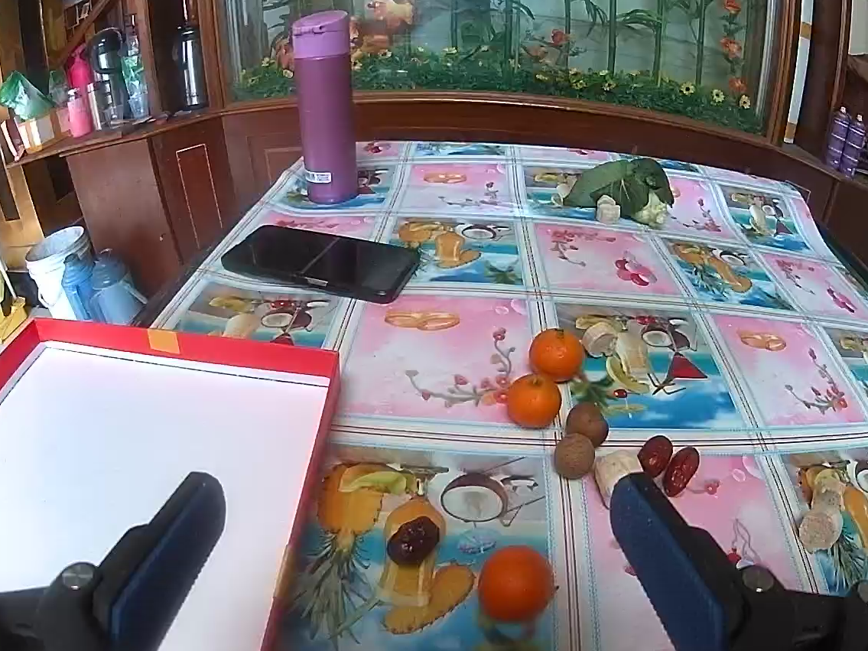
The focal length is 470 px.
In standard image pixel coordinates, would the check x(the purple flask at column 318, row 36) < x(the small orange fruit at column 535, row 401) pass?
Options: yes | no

yes

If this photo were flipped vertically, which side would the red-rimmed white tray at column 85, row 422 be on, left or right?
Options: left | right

left

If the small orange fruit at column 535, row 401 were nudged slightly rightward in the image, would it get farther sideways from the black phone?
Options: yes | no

yes

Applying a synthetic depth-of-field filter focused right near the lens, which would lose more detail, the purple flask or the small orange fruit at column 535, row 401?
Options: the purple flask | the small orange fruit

the purple flask

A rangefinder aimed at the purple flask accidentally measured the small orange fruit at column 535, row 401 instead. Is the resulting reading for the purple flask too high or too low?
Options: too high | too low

too low

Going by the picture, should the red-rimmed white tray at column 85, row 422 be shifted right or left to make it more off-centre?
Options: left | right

left

